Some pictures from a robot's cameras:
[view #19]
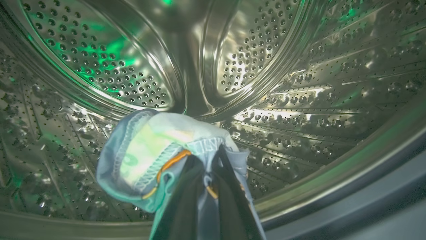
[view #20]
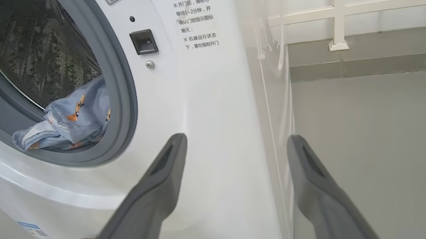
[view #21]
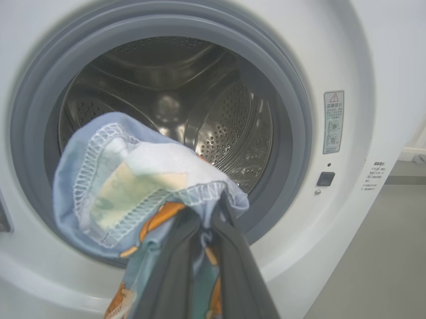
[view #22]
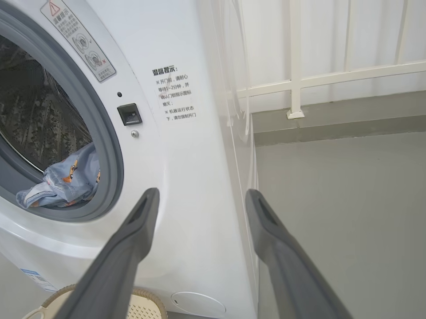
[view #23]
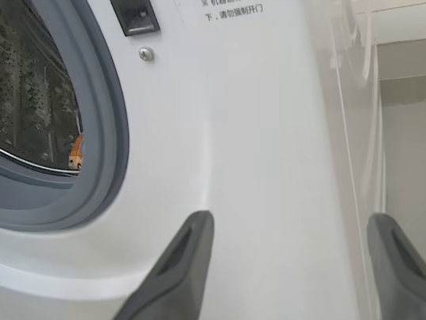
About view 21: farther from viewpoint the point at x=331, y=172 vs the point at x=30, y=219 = the point at x=331, y=172
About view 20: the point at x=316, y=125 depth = 74.4 cm
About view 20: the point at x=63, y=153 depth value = 39.3 cm
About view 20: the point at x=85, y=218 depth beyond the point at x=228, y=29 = 27.5 cm
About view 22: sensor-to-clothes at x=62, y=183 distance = 34.1 cm
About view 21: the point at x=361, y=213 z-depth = 33.8 cm
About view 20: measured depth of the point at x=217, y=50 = 19.7 cm
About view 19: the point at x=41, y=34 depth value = 25.2 cm
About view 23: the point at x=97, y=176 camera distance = 30.8 cm
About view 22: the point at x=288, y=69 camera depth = 88.7 cm
